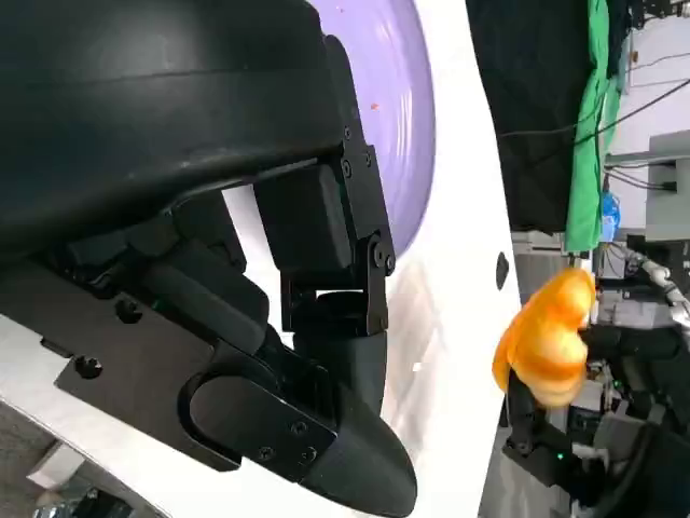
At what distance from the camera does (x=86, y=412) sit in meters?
0.152

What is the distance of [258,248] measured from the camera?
217mm

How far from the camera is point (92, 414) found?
153 mm

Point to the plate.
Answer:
(416, 98)

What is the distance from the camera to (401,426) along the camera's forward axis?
0.382 m
